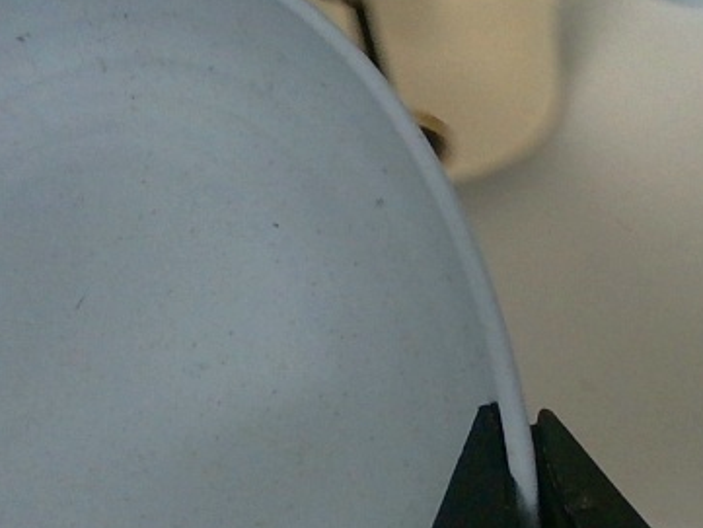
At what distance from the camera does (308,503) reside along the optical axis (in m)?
0.124

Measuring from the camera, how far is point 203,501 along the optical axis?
0.134 meters

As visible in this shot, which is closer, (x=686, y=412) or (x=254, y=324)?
(x=254, y=324)

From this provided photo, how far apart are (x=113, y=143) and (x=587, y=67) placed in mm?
231

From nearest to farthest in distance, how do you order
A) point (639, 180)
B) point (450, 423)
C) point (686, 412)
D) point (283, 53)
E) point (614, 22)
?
1. point (450, 423)
2. point (283, 53)
3. point (686, 412)
4. point (639, 180)
5. point (614, 22)

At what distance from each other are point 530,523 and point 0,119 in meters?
0.145

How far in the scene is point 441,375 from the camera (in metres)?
0.113

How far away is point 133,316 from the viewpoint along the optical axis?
0.498 ft

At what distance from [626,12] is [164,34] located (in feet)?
0.834

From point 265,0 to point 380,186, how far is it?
0.120 ft

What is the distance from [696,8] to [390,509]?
0.300m

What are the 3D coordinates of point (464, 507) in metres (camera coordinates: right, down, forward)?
(0.012, 0.025, 0.079)

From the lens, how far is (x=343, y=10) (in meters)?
0.221

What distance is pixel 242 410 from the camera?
134 millimetres

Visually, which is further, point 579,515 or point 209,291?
point 209,291

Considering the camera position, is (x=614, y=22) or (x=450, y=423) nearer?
(x=450, y=423)

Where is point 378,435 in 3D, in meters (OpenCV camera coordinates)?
(0.004, 0.026, 0.119)

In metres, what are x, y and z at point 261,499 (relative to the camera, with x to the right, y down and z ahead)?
(-0.014, 0.038, 0.129)

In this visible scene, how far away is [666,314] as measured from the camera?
0.268 m

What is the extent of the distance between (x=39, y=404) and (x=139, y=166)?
51 mm

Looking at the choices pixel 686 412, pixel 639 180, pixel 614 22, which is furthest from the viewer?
pixel 614 22

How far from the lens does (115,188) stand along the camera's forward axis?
0.161 metres

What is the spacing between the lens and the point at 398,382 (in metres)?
0.118
